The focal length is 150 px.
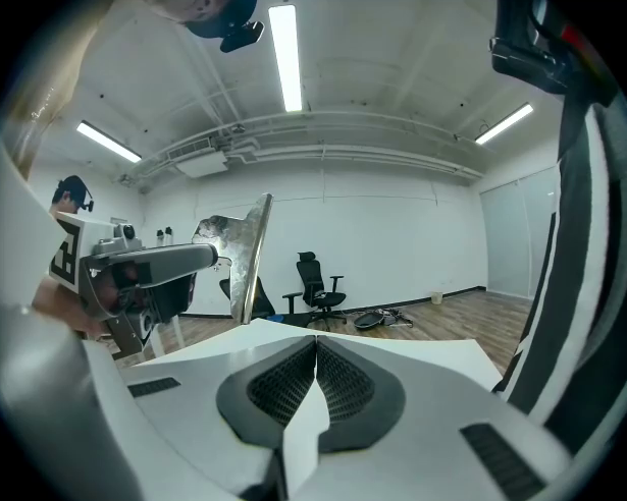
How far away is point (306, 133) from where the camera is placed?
8.136 feet

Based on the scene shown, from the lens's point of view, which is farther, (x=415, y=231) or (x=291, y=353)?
(x=415, y=231)

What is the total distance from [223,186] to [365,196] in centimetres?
270.1

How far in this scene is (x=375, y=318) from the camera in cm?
199.3

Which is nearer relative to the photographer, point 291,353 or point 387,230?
point 291,353

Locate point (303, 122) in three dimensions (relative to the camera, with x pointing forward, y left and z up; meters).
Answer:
(2.186, 0.184, 2.156)

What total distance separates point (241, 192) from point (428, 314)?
3.93m

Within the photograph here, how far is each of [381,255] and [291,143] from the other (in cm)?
262.9

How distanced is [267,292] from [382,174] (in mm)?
3140

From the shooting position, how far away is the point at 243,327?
24.21 inches

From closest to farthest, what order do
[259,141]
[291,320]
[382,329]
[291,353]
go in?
[291,353]
[291,320]
[382,329]
[259,141]

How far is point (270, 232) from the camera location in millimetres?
2616

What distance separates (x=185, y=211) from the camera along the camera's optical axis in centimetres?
261.5

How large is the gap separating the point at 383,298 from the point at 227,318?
9.674 ft

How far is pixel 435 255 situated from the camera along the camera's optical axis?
2.67 metres

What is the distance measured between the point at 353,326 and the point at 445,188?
3636mm

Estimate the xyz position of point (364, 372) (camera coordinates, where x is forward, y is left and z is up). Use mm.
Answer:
(59, -24, -58)

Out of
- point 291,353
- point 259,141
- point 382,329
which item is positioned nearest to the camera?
point 291,353

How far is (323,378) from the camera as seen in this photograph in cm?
8.5

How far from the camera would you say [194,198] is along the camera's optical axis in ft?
8.63

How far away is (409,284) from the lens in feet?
8.63

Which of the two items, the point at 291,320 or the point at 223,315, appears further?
the point at 223,315

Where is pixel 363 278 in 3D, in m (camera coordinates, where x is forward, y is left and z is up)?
(2.618, -0.888, -0.496)
